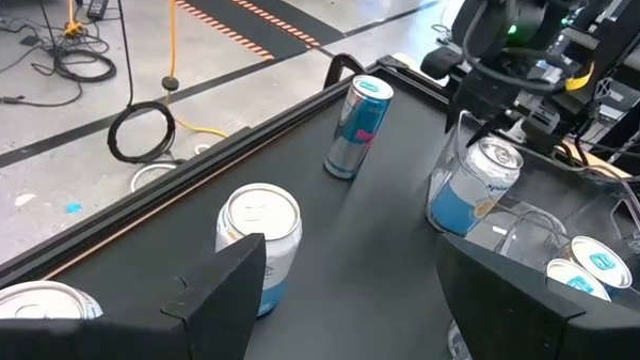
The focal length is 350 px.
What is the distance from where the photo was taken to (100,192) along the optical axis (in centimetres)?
137.5

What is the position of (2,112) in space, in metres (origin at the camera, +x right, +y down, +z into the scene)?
(-1.400, -0.296, 1.538)

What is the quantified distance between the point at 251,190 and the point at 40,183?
4.855 ft

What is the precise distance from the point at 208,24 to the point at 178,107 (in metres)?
1.136

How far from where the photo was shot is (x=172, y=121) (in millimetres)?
1518

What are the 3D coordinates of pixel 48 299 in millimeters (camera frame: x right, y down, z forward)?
(-145, 64, 183)

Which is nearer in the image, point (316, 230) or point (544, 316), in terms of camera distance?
point (544, 316)

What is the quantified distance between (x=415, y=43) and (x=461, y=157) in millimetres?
3467

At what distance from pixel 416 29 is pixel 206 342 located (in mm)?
4248

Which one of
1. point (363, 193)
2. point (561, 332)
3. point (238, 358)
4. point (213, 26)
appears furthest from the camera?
point (213, 26)

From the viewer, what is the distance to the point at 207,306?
0.064m

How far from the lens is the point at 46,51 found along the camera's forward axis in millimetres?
1922

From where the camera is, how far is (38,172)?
4.480 feet

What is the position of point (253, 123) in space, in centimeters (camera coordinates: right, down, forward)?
(-37.4, -31.7, 195.9)

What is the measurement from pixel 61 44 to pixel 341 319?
241.6 centimetres

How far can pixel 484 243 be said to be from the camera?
1.558 ft

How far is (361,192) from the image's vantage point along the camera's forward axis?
49.1cm

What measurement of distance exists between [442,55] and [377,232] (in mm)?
254

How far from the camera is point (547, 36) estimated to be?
14.14 inches

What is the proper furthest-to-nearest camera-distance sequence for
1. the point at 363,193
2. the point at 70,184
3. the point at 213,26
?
1. the point at 213,26
2. the point at 70,184
3. the point at 363,193

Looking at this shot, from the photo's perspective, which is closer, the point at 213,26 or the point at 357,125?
the point at 357,125

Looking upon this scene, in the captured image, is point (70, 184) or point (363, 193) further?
point (70, 184)

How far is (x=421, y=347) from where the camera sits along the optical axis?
345 mm
